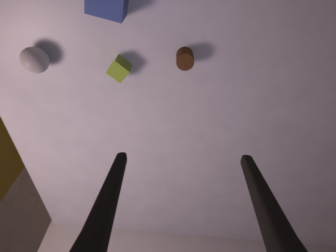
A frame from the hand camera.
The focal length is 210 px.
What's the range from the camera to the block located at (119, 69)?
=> Maybe 0.349 m.
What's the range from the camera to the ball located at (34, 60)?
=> Maybe 0.333 m.
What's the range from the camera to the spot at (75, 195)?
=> Maybe 0.667 m.
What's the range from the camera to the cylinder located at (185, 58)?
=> Maybe 0.333 m.
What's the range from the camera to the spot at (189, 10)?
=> Maybe 0.316 m.
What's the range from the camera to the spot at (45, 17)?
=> Maybe 0.327 m.
